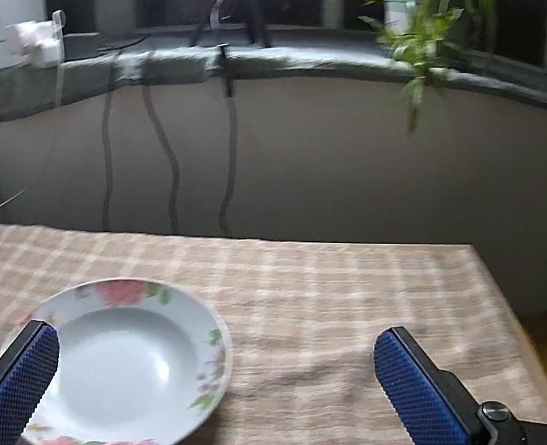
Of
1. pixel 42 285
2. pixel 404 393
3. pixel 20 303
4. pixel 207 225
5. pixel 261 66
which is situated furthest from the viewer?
pixel 207 225

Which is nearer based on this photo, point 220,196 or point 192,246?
point 192,246

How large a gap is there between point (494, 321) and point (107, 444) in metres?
0.351

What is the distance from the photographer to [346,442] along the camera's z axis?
229mm

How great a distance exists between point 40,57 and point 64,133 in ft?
0.422

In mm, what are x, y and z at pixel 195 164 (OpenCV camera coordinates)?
(-110, -83, 535)

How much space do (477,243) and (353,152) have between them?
0.920ft

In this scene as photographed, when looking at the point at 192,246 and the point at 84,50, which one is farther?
the point at 84,50

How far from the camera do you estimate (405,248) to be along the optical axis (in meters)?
0.441

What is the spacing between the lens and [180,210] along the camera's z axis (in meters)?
0.573

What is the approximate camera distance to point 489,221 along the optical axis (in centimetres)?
56.4

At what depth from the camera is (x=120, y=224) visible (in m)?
0.591

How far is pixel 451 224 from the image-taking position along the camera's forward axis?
0.569 m

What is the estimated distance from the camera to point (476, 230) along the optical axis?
1.882 feet

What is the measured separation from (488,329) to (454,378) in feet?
0.967

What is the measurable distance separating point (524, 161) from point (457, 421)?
587 millimetres

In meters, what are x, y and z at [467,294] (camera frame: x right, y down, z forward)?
(0.209, 0.075, 0.367)

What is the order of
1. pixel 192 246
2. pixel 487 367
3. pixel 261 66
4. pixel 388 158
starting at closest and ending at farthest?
pixel 487 367 < pixel 192 246 < pixel 261 66 < pixel 388 158

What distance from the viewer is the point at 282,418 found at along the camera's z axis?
248 mm

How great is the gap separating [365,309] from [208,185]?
303 millimetres

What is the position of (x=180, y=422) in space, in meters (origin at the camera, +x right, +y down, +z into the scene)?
(-0.054, 0.127, 0.214)

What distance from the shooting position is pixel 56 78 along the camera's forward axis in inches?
18.67

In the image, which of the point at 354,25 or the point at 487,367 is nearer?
the point at 487,367
